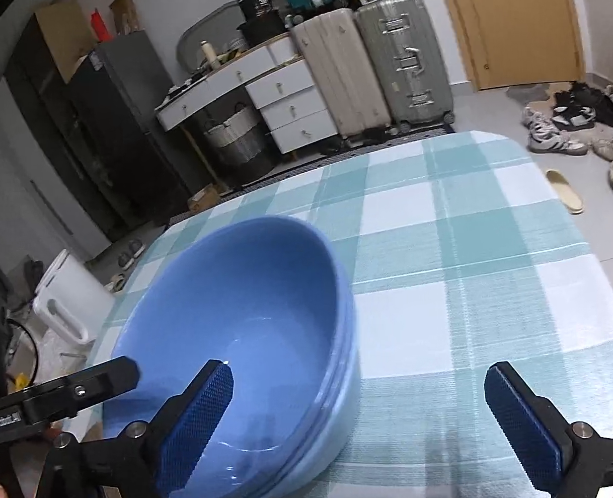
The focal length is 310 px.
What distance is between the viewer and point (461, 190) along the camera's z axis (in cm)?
31.7

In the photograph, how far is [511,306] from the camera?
0.634 ft

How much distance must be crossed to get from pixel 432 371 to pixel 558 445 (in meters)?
0.151

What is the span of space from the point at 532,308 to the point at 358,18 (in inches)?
67.66

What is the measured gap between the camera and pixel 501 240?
24.1 centimetres

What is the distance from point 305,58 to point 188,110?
0.883 meters

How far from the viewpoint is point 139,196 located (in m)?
2.467

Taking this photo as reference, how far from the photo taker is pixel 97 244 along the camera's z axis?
9.926ft

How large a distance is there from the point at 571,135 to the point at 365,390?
1579mm

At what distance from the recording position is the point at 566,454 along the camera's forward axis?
43mm

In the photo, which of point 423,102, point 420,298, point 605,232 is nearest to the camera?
point 420,298

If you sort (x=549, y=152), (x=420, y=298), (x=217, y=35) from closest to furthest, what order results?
(x=420, y=298)
(x=549, y=152)
(x=217, y=35)

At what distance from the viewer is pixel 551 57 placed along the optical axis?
1.543 metres

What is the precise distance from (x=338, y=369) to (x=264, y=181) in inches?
78.24

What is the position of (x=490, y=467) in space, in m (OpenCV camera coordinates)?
(0.104, 0.128, 0.123)

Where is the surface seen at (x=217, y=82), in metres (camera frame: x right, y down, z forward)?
(-0.605, -1.062, 1.725)

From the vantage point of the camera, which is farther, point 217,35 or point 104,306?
point 217,35

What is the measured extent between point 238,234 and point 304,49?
5.474ft

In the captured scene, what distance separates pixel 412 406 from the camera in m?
0.179

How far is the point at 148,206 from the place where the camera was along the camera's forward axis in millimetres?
2528

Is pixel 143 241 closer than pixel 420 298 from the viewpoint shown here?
No

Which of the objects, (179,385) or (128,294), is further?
(128,294)

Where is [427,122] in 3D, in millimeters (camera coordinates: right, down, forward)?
(670, -752, 1592)
